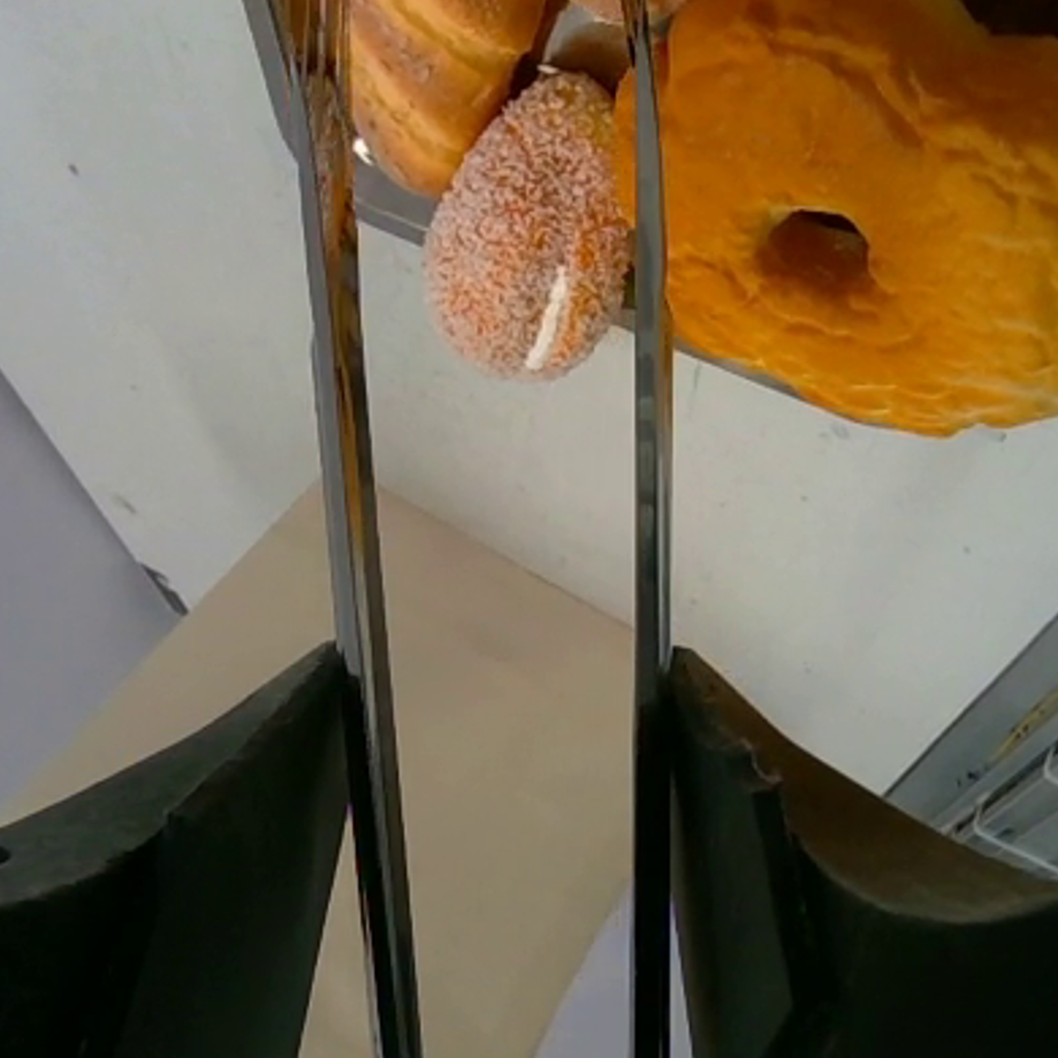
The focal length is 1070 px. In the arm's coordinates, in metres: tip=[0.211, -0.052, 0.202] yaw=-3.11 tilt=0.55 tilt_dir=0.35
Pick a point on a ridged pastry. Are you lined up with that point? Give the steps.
Ridged pastry: at (999, 180)
Spot straight below the gripper: (880, 103)
Offset right in the image ≈ 0.028 m
Offset up in the image ≈ -0.005 m
Image right, in the arm's axes = (cos(yaw), sin(yaw)) = (cos(-3.11), sin(-3.11)) = (-1.000, -0.032)
Image up, in the arm's axes = (-sin(yaw), cos(yaw)) = (0.032, -1.000)
Move = offset right · image right + offset up · image up = 0.028 · (-1.000, -0.032) + (-0.005) · (0.032, -1.000) = (-0.028, 0.004) m
New position = tip + move = (0.211, -0.052) + (-0.028, 0.004) = (0.183, -0.048) m
Distance to move = √((-0.028)² + 0.004²) = 0.028 m
Lined up (within 0.02 m)? 0.028 ≥ 0.02, so no
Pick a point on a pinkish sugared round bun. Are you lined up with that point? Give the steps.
Pinkish sugared round bun: at (530, 234)
Spot straight below the gripper: (880, 103)
Offset right in the image ≈ -0.085 m
Offset up in the image ≈ -0.081 m
Image right, in the arm's axes = (cos(yaw), sin(yaw)) = (cos(-3.11), sin(-3.11)) = (-1.000, -0.032)
Image up, in the arm's axes = (-sin(yaw), cos(yaw)) = (0.032, -1.000)
Move = offset right · image right + offset up · image up = -0.085 · (-1.000, -0.032) + (-0.081) · (0.032, -1.000) = (0.082, 0.084) m
New position = tip + move = (0.211, -0.052) + (0.082, 0.084) = (0.293, 0.032) m
Distance to move = √(0.082² + 0.084²) = 0.117 m
Lined up (within 0.02 m)? 0.117 ≥ 0.02, so no
